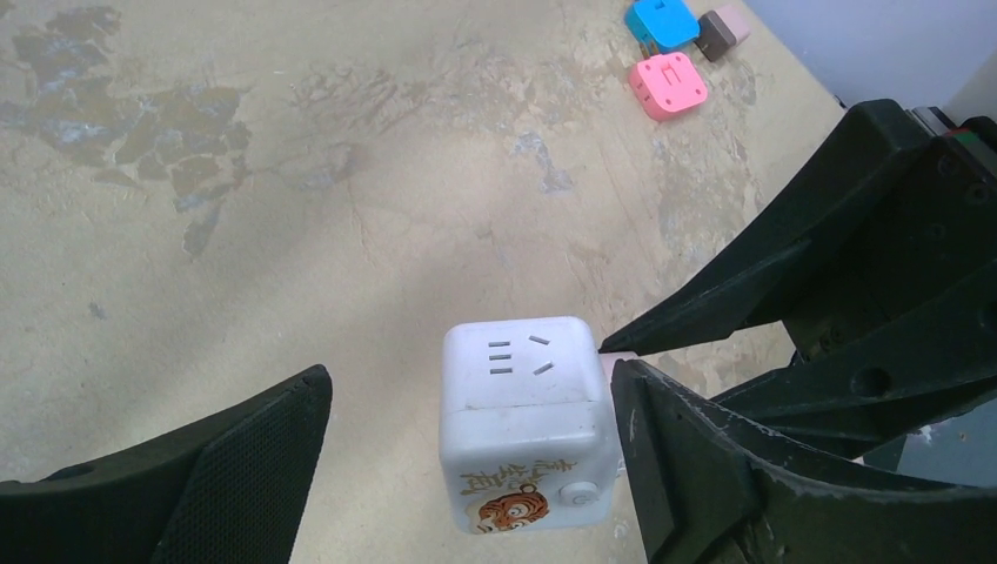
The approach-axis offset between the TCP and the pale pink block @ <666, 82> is 14in.
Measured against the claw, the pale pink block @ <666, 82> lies right.
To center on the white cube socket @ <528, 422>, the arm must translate right.
